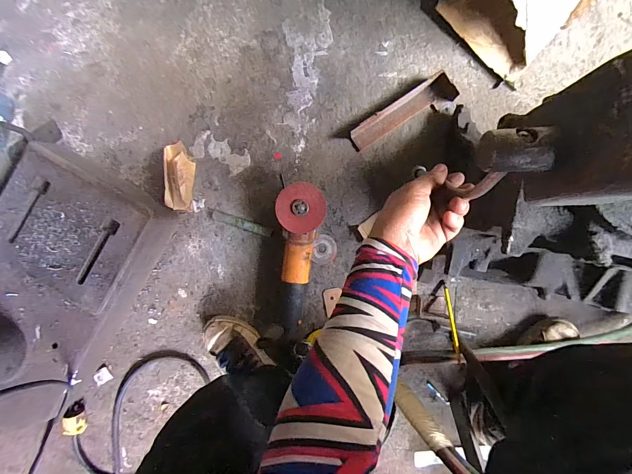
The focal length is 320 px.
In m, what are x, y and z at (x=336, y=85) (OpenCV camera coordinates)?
(0.043, -0.319, 0.681)

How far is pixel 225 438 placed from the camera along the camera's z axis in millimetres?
421

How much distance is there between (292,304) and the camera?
0.64m

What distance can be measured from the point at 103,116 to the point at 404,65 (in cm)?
66.5

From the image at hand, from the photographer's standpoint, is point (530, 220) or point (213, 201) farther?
point (213, 201)

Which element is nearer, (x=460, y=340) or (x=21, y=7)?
(x=460, y=340)

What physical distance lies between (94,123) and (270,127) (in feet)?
1.31

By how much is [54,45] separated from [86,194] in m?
0.38

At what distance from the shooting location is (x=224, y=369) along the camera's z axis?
65.1 centimetres

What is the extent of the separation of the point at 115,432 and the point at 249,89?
0.82 metres

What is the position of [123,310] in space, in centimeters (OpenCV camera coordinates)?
(-41.2, 15.7, 69.1)

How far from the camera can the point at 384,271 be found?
1.044 ft

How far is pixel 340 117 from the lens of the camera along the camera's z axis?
68.3cm

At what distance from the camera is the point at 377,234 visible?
33.8cm

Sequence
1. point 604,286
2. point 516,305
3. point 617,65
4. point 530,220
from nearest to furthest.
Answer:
point 617,65, point 530,220, point 604,286, point 516,305

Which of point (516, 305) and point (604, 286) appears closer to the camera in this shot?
point (604, 286)

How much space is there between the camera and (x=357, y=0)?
2.239 feet

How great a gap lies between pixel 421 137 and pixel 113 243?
0.66 m

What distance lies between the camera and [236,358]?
0.64 meters

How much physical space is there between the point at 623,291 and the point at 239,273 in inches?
26.21

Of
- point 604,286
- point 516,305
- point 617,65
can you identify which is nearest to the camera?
point 617,65

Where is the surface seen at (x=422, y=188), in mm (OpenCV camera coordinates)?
(115, -52, 350)

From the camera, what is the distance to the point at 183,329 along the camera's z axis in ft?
2.32
